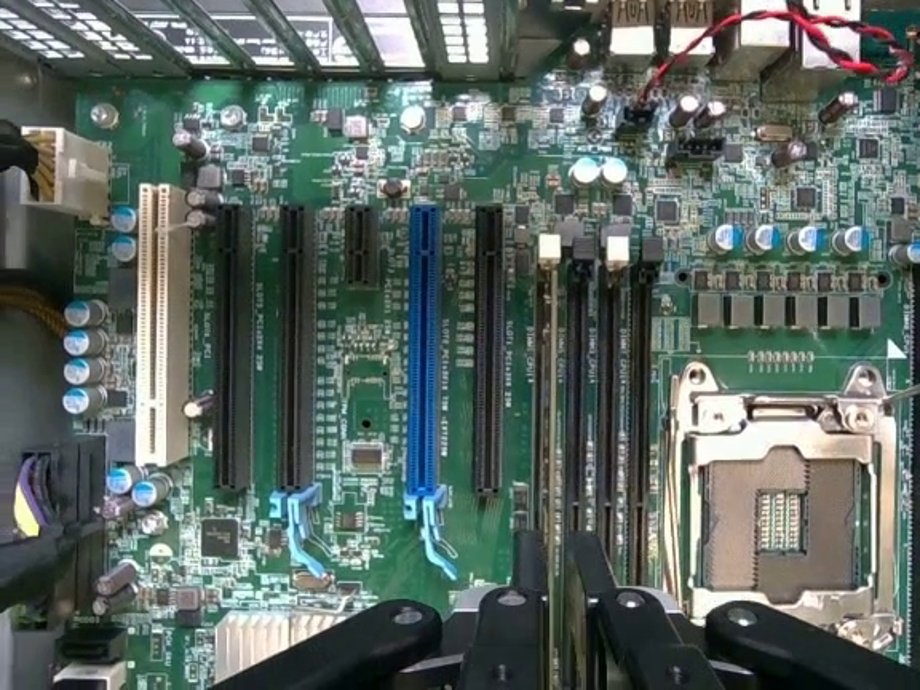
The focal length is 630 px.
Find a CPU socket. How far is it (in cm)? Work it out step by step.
Position in the image: (789, 475)
Opposite edges: (687, 505), (896, 507)
Apparent size = sqrt((896 - 687)^2 + (507 - 505)^2) = 209 px
Actual size ≈ 7.0 cm
Distance = focal length * actual size / apparent size = 630 * 7.0 / 209 = 21.1 cm
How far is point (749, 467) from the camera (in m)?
0.204
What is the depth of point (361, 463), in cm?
20.6
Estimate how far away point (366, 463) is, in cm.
20.6
